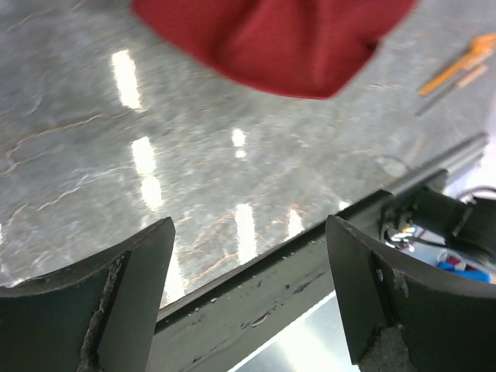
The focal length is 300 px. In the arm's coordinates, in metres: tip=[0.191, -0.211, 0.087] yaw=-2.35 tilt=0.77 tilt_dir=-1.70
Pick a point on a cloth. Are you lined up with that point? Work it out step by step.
Cloth: at (295, 48)
Where the gripper would land if lowered straight down: (176, 173)
Error right in the picture: about 0.103 m
Error up in the picture: about 0.078 m
Picture right, in the arm's axes = (cos(yaw), sin(yaw)) = (cos(-2.35), sin(-2.35)) = (-0.703, -0.711)
Picture up, in the arm's axes = (-sin(yaw), cos(yaw)) = (0.711, -0.703)
Move = error right * picture right + error up * picture up = 0.103 * (-0.703, -0.711) + 0.078 * (0.711, -0.703) = (-0.017, -0.128) m
Target = tip + move = (0.191, -0.211) + (-0.017, -0.128) = (0.174, -0.339) m
Length of the move = sqrt((-0.017)^2 + (-0.128)^2) = 0.129 m
Lined up (within 0.02 m)? 0.129 >= 0.02, so no
